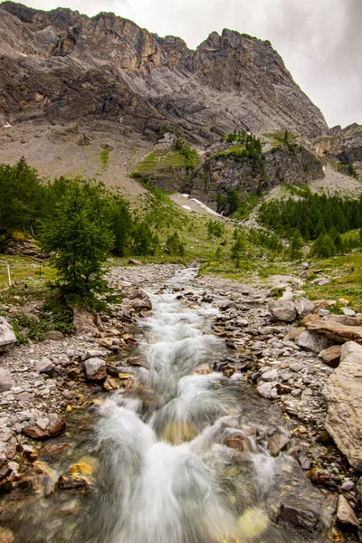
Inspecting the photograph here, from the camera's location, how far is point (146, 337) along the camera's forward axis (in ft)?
54.4

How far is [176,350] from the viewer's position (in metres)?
15.3

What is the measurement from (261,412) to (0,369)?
9062 millimetres

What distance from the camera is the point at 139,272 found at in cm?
4112

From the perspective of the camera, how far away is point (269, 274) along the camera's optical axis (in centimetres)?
3888

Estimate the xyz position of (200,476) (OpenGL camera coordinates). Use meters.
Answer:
(0.56, -5.85, -8.12)

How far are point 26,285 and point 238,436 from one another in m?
14.5

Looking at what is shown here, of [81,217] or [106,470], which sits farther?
[81,217]

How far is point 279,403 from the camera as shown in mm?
10031

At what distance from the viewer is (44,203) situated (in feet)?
153

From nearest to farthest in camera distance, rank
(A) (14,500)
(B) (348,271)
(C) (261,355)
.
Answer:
(A) (14,500)
(C) (261,355)
(B) (348,271)

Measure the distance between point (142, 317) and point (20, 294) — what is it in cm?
768

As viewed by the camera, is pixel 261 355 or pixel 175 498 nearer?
pixel 175 498

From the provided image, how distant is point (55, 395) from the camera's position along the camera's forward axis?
9977 mm

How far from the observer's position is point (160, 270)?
153ft

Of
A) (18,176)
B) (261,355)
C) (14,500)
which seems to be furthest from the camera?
(18,176)

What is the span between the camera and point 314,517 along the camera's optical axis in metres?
6.24

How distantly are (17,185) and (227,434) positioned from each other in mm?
45734

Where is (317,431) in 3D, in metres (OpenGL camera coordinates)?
(4.02, -4.71, -8.39)

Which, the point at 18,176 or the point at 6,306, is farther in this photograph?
the point at 18,176

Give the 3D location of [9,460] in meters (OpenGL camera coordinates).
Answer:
(-4.40, -4.84, -7.30)

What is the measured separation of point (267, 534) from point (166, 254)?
59559 mm

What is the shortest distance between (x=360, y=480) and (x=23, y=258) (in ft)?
119
